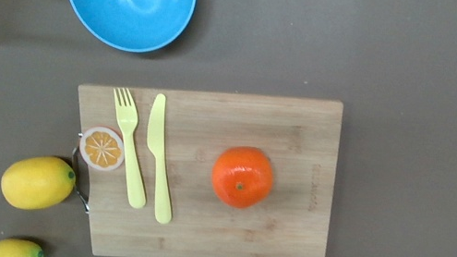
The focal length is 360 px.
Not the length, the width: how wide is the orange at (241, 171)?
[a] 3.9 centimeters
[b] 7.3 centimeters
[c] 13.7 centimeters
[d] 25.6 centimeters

[b]

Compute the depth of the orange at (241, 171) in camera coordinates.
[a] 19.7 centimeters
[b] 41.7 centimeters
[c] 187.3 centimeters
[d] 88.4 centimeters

[b]

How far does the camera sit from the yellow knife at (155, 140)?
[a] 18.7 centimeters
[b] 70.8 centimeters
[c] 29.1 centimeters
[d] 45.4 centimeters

[d]

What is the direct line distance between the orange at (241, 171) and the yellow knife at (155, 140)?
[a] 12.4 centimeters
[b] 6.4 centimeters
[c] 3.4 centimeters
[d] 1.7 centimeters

[a]

